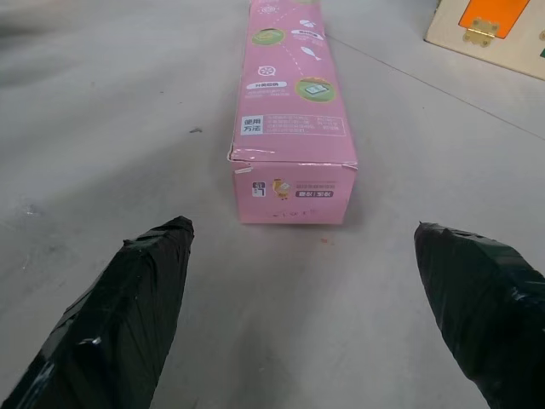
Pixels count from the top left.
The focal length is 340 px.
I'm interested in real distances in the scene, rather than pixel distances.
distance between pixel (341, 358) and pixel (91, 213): 13.5cm
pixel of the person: person not found
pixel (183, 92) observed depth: 24.4cm
